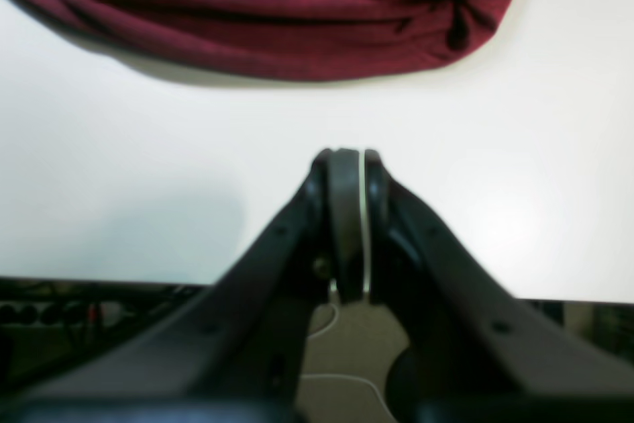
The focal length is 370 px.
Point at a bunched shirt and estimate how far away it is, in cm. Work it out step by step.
Position in the image: (278, 21)
Edge pixels: (58, 20), (500, 20)
Apparent span = 500 − 58 = 442 px
Real span ≈ 20.3 cm
Depth = focal length × real span ÷ apparent span = 370 × 20.3 ÷ 442 = 17.0 cm
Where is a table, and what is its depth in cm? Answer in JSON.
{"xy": [600, 162], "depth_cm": 19.6}
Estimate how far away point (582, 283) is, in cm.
18.6
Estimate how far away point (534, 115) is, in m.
0.193
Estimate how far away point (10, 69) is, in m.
0.152
